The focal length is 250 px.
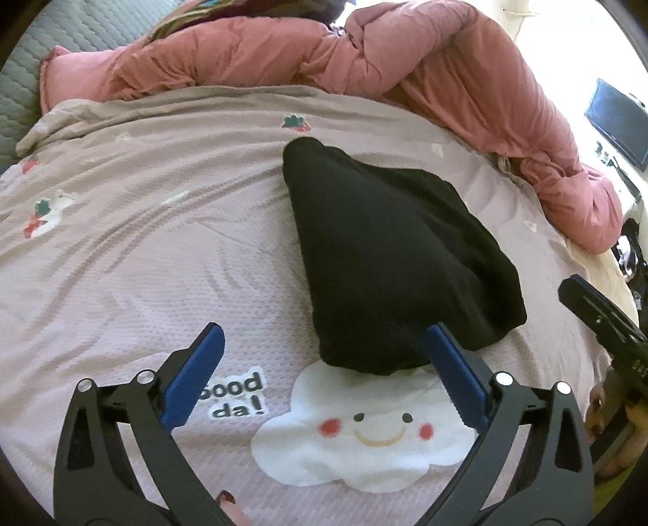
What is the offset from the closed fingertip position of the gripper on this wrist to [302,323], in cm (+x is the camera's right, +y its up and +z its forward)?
(-1.4, -1.1, 4.3)

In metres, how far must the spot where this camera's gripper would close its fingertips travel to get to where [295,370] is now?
0.044

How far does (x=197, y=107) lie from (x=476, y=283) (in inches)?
19.84

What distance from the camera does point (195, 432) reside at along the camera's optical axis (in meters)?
0.103

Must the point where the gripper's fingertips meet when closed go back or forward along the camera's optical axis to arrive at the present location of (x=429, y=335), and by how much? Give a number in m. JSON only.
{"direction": "back", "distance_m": 0.027}

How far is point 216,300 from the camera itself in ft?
0.567

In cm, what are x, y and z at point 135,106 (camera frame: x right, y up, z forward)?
(-37.3, 30.4, 31.9)

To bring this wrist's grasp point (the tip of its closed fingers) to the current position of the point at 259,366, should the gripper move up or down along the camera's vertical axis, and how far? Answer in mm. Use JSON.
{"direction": "down", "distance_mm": 33}

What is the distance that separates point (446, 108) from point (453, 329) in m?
0.558

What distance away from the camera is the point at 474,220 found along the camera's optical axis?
21.4 cm

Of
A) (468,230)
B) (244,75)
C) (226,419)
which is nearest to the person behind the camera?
(226,419)

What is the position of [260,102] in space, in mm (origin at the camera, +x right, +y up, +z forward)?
(-118, 296, 394)

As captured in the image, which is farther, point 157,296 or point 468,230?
point 468,230

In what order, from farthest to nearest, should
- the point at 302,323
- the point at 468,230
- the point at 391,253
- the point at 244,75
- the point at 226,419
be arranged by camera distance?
the point at 244,75
the point at 468,230
the point at 302,323
the point at 391,253
the point at 226,419

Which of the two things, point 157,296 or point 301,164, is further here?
point 301,164

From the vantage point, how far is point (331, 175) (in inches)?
8.10

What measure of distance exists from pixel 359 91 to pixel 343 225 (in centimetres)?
41.9

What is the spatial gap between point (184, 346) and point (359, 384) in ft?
0.390

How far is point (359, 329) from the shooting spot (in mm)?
129

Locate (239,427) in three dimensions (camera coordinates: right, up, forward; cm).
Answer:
(-4.7, -9.5, 11.2)

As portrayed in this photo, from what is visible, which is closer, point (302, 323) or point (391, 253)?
point (391, 253)

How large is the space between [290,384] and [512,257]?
334 millimetres

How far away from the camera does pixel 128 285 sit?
0.161m

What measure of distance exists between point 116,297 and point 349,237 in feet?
0.630

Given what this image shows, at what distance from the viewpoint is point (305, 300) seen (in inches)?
7.37

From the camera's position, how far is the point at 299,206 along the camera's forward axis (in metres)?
0.196

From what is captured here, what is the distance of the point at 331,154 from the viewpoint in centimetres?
24.6
